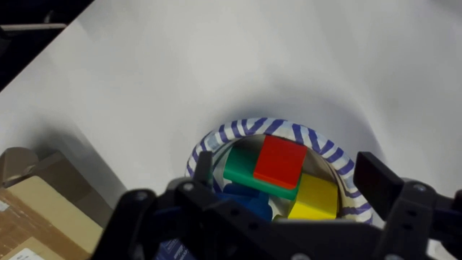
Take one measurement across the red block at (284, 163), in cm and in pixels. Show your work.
True span ≈ 3.1 cm
Edge pixels: (259, 155), (301, 169)
Span in the image = √((301 - 259)² + (169 - 155)²) = 44 px
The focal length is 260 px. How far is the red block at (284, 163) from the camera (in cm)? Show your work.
Distance from the camera = focal length × true span / span in the image = 260 × 3.1 / 44 = 18.3 cm
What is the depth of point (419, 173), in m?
0.204
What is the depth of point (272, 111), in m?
0.219
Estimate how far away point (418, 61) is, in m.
0.175
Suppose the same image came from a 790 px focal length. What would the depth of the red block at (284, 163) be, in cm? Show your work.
Distance from the camera = focal length × true span / span in the image = 790 × 3.1 / 44 = 55.7 cm
